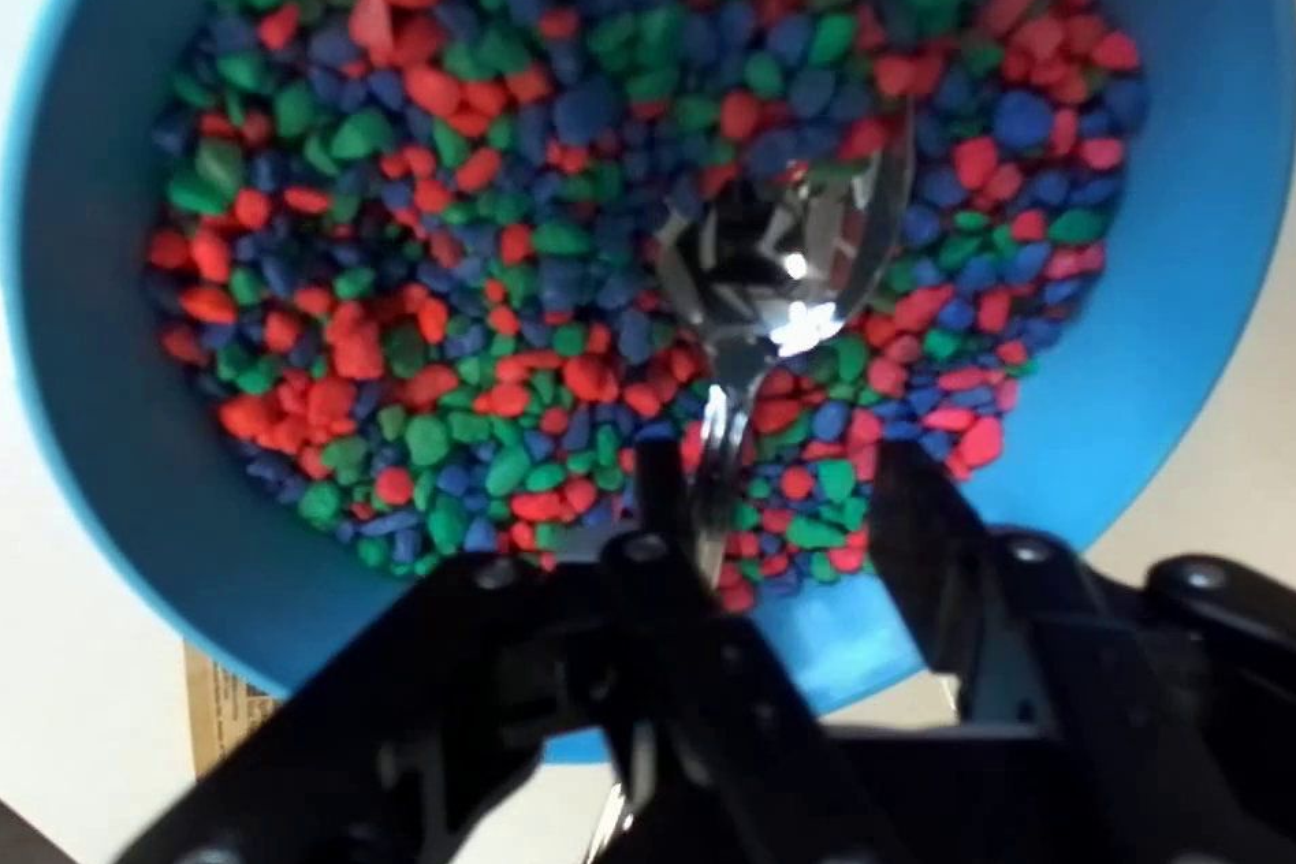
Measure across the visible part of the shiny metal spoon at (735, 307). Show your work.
Real size: about 2.9 cm
Edge pixels: (656, 264), (811, 349)
Size in pixels = sqrt((811 - 656)^2 + (349 - 264)^2) = 177 px
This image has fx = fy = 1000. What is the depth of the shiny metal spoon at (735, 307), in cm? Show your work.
Distance = focal length * real size / size in pixels = 1000 * 2.9 / 177 = 16.4 cm
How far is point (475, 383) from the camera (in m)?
0.177
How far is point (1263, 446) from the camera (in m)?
0.270
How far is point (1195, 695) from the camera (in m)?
0.112
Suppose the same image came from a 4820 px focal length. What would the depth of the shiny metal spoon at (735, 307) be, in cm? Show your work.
Distance = focal length * real size / size in pixels = 4820 * 2.9 / 177 = 79.0 cm
